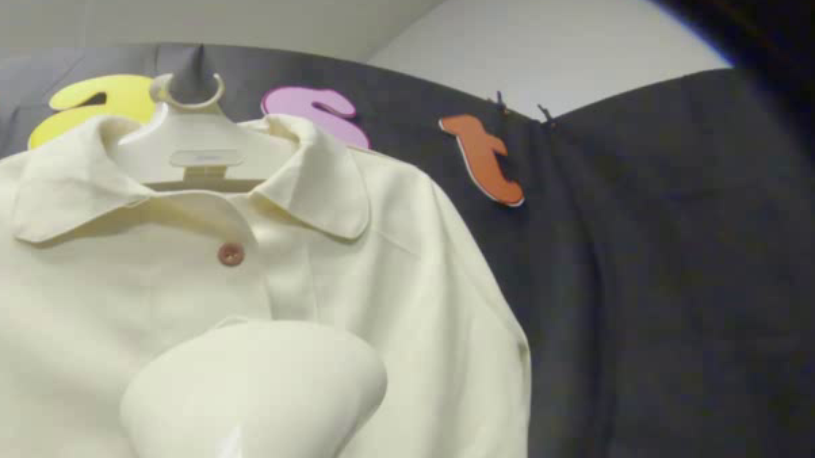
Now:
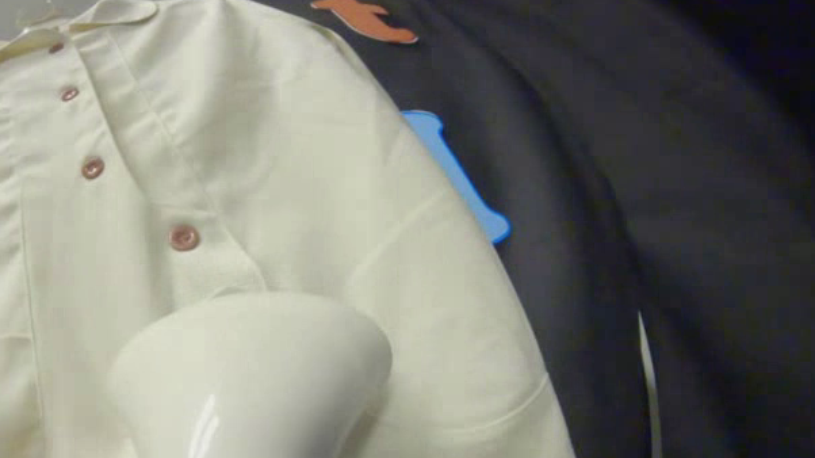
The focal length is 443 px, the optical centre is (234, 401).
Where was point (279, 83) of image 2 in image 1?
out of view
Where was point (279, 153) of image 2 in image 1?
out of view
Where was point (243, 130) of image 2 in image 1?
out of view
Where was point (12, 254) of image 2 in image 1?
out of view
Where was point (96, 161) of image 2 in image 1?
out of view
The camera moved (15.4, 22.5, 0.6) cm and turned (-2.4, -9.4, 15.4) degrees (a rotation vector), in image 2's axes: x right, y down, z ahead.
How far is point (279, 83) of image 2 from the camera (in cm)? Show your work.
Same point in image 1: out of view, so can't triangulate
Depth by eye ≈ 20.2 cm
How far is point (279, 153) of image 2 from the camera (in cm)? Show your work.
Same point in image 1: out of view, so can't triangulate
Depth by eye ≈ 19.4 cm
